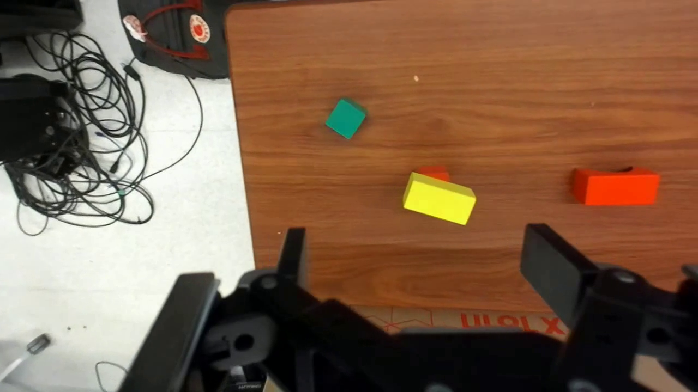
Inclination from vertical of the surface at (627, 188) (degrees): 88 degrees
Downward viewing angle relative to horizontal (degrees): 69 degrees
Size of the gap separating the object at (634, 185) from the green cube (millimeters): 217 mm
